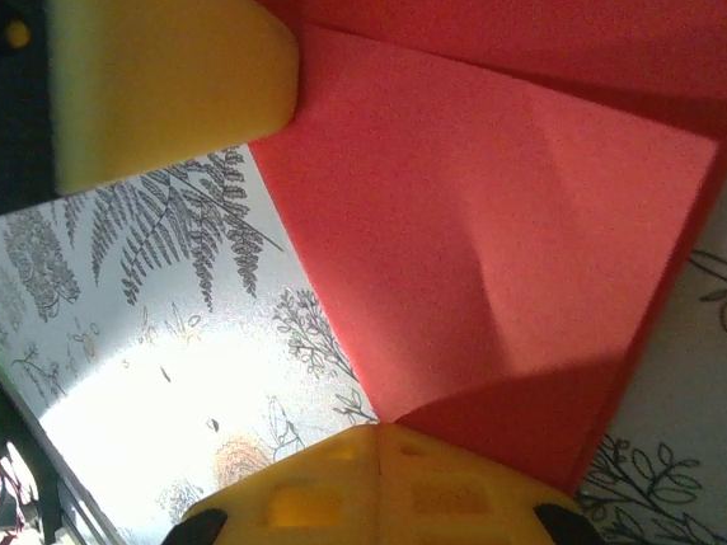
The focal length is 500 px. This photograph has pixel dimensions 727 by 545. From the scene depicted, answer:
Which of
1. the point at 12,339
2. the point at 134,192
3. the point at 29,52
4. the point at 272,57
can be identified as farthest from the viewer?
the point at 12,339

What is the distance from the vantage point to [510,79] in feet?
0.198

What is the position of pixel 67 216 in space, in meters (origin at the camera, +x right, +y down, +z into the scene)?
(-0.100, -0.019, 0.168)

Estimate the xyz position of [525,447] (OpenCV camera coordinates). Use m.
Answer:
(0.024, 0.026, 0.074)

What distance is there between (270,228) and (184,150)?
34 millimetres

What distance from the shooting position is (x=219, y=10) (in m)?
0.066

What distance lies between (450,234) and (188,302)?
0.083 m

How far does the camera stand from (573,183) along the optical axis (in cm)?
5.9

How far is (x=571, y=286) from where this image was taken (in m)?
0.063

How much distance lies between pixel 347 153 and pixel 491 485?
0.054 metres

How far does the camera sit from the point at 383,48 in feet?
0.230

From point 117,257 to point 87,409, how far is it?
0.322 feet

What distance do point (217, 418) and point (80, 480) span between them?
6.47 inches

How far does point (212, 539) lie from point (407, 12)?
7.1cm

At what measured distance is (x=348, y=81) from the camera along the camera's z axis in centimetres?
7.5

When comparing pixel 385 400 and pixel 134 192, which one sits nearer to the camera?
pixel 385 400

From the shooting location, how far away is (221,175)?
0.105 metres

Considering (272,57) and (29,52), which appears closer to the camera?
(29,52)

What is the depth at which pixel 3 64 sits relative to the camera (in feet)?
0.171

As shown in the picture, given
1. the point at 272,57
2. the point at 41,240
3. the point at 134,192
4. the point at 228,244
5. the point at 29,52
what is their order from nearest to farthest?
the point at 29,52 → the point at 272,57 → the point at 228,244 → the point at 134,192 → the point at 41,240

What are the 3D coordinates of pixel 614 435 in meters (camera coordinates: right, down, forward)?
(0.033, 0.022, 0.065)

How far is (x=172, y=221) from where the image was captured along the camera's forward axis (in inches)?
4.88

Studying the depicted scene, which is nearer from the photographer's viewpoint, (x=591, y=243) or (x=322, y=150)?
(x=591, y=243)
